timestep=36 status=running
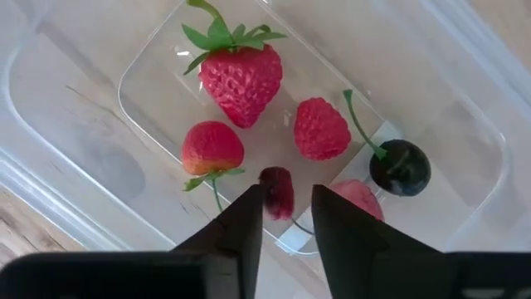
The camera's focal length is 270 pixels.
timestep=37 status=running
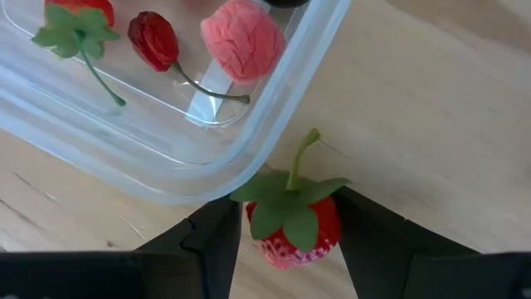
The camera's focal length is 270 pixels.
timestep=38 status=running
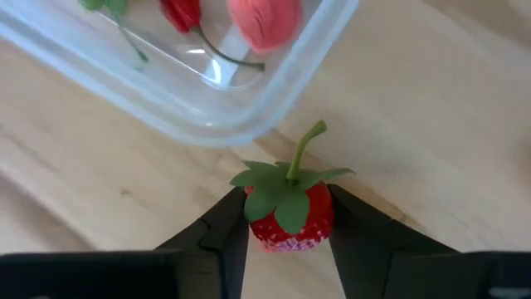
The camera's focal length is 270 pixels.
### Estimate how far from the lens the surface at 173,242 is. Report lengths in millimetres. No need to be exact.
About 61 millimetres.

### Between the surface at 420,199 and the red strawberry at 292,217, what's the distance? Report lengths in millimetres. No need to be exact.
Around 70 millimetres, point to point.

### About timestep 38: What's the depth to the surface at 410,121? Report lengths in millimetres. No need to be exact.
Estimated at 119 millimetres.

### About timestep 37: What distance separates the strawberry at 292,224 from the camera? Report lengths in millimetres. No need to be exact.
Its depth is about 91 millimetres.

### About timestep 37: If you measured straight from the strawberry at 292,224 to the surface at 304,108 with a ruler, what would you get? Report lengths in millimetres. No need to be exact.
It's about 48 millimetres.

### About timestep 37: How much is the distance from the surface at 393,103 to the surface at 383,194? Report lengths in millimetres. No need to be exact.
It comes to 37 millimetres.

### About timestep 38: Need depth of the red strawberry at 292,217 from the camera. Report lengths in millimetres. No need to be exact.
It's about 85 millimetres away.

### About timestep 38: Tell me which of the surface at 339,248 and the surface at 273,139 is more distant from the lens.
The surface at 273,139.

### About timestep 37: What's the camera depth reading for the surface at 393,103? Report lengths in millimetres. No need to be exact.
Its depth is about 109 millimetres.

